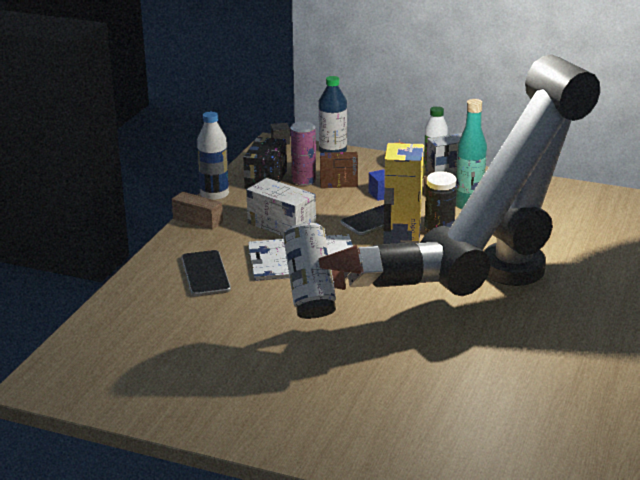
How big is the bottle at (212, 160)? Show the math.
True size ≈ 18.7 cm
Edge pixels: (209, 112), (215, 198)
Apparent size = sqrt((215 - 209)^2 + (198 - 112)^2) = 86 px
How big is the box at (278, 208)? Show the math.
True size ≈ 14.5 cm
Edge pixels: (247, 198), (315, 220)
Apparent size = sqrt((315 - 247)^2 + (220 - 198)^2) = 71 px
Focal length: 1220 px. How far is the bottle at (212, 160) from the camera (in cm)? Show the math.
Distance = focal length * true size / apparent size = 1220 * 18.7 / 86 = 265.3 cm
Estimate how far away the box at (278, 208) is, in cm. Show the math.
Distance = focal length * true size / apparent size = 1220 * 14.5 / 71 = 249.2 cm
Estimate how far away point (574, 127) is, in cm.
284.9
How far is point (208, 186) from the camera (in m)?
2.578
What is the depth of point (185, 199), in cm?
248.9
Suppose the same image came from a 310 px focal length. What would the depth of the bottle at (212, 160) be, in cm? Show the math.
Distance = focal length * true size / apparent size = 310 * 18.7 / 86 = 67.4 cm
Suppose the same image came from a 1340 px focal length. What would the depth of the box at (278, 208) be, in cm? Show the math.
Distance = focal length * true size / apparent size = 1340 * 14.5 / 71 = 273.7 cm
